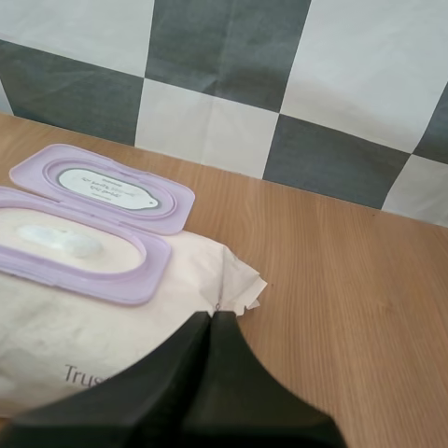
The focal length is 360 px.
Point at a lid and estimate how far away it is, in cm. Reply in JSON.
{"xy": [91, 184], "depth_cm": 24.4}
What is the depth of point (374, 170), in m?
0.426
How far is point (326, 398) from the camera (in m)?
0.235
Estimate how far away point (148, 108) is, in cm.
40.9
